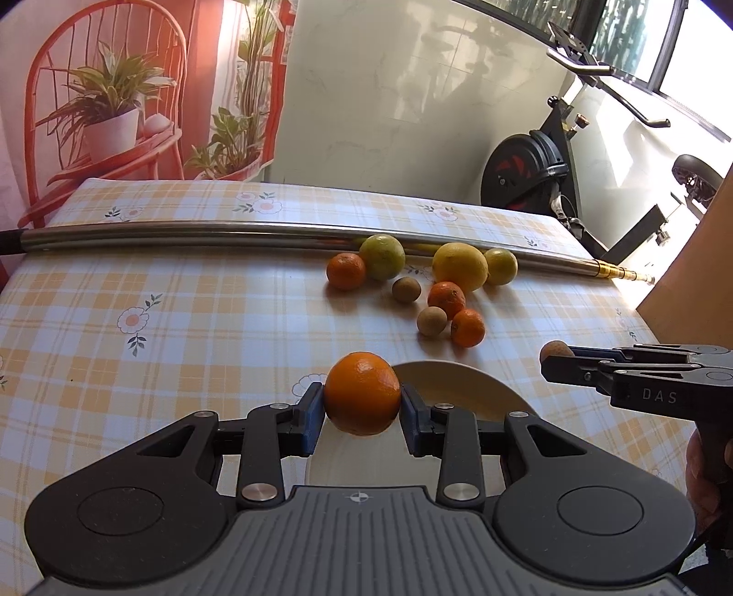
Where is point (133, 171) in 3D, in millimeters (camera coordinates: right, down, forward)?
(-484, -297, 571)

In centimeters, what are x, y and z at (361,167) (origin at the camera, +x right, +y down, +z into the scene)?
(0.8, -63.8, 143.8)

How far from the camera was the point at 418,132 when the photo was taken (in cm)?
136.0

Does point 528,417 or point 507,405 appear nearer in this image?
point 528,417

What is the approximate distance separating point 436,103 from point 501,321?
4.266ft

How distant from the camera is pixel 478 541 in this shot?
4.6 centimetres

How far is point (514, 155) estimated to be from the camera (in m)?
1.214

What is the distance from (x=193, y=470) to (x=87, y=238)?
36.3cm

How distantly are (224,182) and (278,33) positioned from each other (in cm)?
74.9

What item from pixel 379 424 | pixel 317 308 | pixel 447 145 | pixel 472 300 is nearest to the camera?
pixel 379 424

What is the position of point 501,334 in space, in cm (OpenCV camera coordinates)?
(15.2, 2.6, 34.4)

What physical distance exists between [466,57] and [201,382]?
1.549 meters

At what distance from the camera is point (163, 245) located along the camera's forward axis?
317 mm

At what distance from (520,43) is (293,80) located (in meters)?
1.028

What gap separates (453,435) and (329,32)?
4.583ft

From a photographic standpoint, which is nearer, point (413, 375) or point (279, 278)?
point (413, 375)

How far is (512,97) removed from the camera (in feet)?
4.152

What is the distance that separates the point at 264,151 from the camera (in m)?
1.093

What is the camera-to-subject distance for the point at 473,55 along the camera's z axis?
111.1 cm

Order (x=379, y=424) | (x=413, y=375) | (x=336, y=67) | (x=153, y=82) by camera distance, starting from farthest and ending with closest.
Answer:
1. (x=336, y=67)
2. (x=153, y=82)
3. (x=413, y=375)
4. (x=379, y=424)

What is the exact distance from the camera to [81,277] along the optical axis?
0.875 feet

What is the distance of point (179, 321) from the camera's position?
0.876 ft

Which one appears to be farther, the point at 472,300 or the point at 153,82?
the point at 153,82
